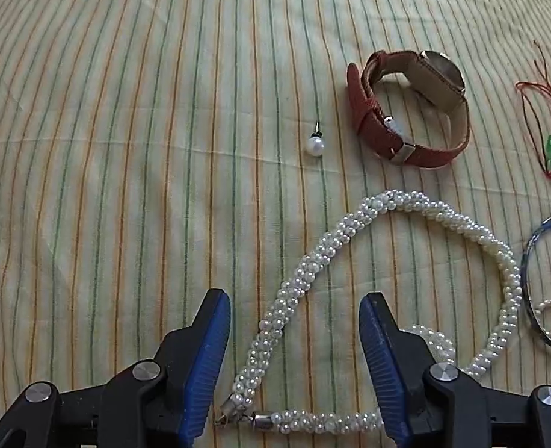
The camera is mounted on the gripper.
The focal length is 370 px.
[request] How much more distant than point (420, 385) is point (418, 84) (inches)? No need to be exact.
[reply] ~4 inches
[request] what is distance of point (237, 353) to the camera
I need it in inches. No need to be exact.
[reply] ~5 inches
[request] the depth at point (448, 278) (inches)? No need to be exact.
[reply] ~6 inches
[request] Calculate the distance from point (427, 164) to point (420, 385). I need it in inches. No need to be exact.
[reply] ~4 inches
